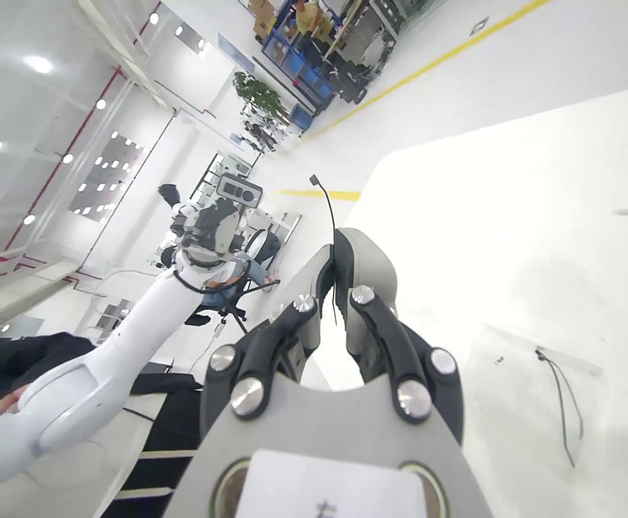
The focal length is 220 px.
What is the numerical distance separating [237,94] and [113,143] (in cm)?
306.5

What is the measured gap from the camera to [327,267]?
10.6 centimetres

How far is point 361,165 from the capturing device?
2.306m

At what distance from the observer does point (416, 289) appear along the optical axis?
15.05 inches

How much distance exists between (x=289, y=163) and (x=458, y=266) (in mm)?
4980

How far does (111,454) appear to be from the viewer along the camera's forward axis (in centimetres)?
46.6

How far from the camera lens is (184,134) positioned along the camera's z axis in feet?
17.875

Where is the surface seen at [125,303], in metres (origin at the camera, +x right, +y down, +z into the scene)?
(-5.226, 1.541, 5.515)

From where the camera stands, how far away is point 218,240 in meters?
0.257

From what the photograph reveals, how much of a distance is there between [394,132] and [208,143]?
545.9 cm

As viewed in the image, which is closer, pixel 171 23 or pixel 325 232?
pixel 325 232

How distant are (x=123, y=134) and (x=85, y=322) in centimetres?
441.0

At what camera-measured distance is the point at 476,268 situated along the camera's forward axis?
320mm

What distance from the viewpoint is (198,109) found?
17.494 feet

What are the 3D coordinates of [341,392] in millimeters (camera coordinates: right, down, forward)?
(2, 42, 61)

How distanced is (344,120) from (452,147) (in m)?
3.457

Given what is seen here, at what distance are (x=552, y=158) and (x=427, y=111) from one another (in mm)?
1847

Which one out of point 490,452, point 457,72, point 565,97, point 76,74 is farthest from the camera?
point 76,74

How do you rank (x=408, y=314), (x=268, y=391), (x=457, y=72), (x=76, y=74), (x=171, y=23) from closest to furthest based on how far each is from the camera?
(x=268, y=391), (x=408, y=314), (x=457, y=72), (x=76, y=74), (x=171, y=23)

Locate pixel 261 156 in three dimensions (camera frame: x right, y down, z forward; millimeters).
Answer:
(-2004, -2395, 6102)

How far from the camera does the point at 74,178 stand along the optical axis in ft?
15.417

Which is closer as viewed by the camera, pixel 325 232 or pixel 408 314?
pixel 408 314

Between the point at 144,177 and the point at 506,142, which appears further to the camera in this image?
the point at 144,177
